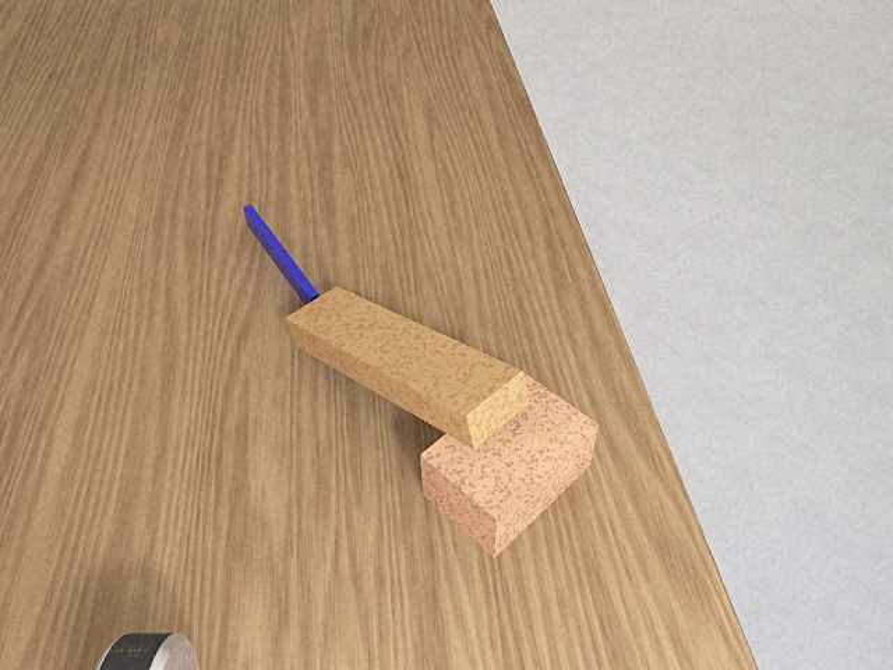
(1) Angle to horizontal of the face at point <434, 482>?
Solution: 90 degrees.
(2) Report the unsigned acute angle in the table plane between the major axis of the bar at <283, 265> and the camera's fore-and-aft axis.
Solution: 31 degrees.
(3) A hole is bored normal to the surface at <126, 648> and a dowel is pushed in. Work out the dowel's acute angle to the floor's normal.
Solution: 34 degrees.
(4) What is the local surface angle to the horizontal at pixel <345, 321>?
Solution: 15 degrees.
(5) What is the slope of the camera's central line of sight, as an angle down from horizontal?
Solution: 46 degrees.
